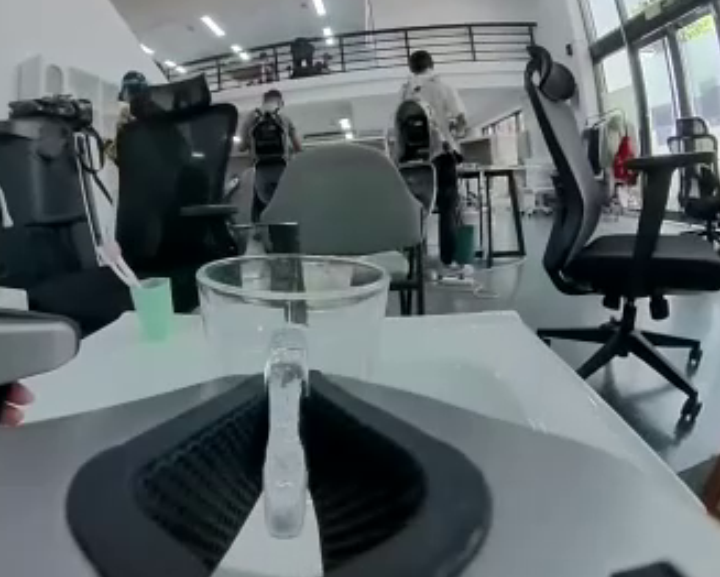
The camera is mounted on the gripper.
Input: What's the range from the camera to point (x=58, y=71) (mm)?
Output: Around 1512 mm.
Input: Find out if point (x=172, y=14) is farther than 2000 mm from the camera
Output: Yes
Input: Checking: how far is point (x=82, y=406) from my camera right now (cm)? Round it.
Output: Estimated at 31 cm.
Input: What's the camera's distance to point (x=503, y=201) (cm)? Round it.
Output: Close to 289 cm.
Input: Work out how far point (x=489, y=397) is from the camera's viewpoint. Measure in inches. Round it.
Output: Around 14 in.
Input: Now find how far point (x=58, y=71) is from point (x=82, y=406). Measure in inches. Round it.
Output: They're about 113 in apart.
